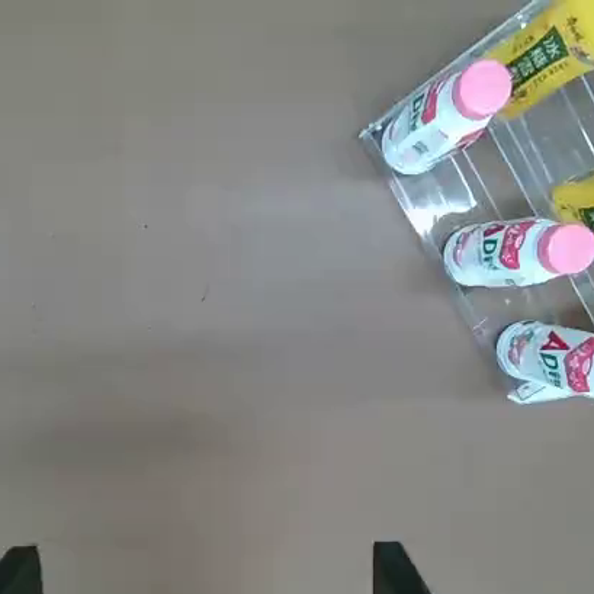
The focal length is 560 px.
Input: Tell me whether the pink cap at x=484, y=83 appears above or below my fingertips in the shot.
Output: Above
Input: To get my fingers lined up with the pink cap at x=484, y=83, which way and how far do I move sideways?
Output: Right: 0.186 m
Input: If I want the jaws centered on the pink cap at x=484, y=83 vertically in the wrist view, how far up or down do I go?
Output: Up: 0.221 m
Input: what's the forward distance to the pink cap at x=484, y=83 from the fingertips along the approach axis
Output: Roughly 0.285 m
